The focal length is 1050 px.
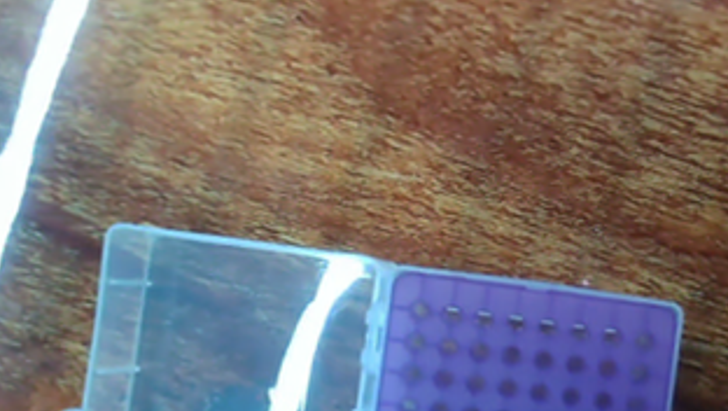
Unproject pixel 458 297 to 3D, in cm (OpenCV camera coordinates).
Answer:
(2.6, 2.5, 28.8)

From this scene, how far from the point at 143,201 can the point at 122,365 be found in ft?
0.171

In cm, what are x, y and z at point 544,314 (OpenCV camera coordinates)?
(4.9, 3.0, 28.4)

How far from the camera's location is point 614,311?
28.1 centimetres

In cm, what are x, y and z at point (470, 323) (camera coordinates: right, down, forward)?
(2.9, 3.2, 28.6)

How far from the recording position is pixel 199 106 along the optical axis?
0.349 m

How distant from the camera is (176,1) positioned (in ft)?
1.158

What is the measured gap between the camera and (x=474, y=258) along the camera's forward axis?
0.333 meters

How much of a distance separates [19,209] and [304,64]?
0.332 feet

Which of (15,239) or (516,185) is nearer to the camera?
(516,185)

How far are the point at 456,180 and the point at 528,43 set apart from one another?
0.162 feet

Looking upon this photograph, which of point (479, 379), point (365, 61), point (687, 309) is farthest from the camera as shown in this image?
point (365, 61)

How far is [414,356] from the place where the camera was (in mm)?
288

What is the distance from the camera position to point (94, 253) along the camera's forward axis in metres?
0.351

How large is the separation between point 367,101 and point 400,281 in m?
0.075

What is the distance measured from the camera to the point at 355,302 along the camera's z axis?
335mm

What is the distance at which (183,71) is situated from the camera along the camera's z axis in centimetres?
35.1

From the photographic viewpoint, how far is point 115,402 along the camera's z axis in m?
0.339

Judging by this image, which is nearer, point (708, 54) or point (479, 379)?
point (479, 379)

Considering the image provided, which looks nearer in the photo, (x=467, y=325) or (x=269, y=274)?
(x=467, y=325)

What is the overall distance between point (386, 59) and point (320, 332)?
8.9 cm

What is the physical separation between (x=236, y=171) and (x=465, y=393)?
0.110 metres

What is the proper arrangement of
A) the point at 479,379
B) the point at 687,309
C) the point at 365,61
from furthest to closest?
the point at 365,61
the point at 687,309
the point at 479,379
